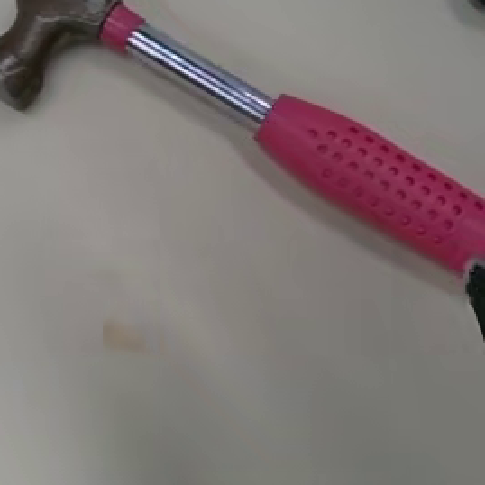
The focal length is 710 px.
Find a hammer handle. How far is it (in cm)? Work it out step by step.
Location: (347, 161)
Opposite edges: (418, 251), (457, 184)
Size in pixels = √((457 − 418)² + (251 − 184)²) = 78 px
Real size ≈ 2.0 cm
Depth = focal length × real size ÷ size in pixels = 710 × 2.0 ÷ 78 = 18.2 cm
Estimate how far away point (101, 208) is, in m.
0.20
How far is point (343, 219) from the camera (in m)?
0.20
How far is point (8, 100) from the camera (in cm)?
20.0
